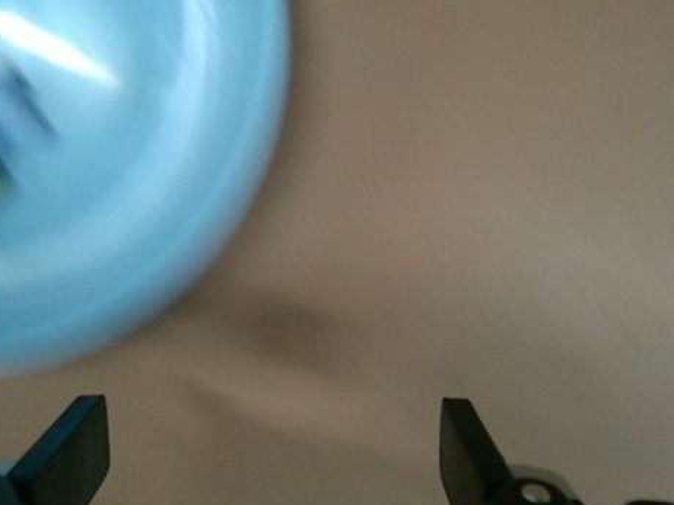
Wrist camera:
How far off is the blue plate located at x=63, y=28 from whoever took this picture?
In camera coordinates, the blue plate located at x=63, y=28 has a depth of 0.176m.
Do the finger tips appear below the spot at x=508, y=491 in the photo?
No.
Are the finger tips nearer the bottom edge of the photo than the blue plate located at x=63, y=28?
Yes.
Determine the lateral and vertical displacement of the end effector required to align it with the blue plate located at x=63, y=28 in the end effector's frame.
To line the gripper up with the blue plate located at x=63, y=28 in its own frame, it should move 0.067m to the left and 0.120m up.
